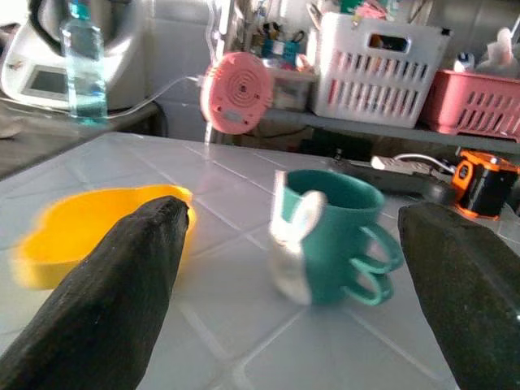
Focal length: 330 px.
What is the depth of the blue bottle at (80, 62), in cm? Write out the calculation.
True span ≈ 7.1 cm
Endpoints: (65, 63), (102, 61)
Apparent span = √((102 - 65)² + (63 - 61)²) = 37 px
Distance = focal length · true span / apparent span = 330 · 7.1 / 37 = 63.3 cm
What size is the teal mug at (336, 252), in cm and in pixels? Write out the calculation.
True span ≈ 10.8 cm
Endpoints: (336, 301), (337, 173)
Apparent span = √((337 - 336)² + (301 - 173)²) = 128 px
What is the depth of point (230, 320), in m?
0.242
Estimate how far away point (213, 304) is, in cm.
25.5
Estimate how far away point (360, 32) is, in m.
0.613
